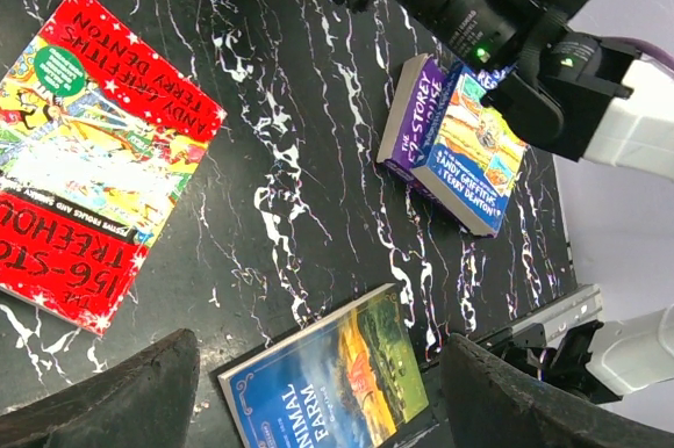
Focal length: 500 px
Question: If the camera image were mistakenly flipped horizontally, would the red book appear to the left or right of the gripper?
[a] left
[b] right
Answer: b

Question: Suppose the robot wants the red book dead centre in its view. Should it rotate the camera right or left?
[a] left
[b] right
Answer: a

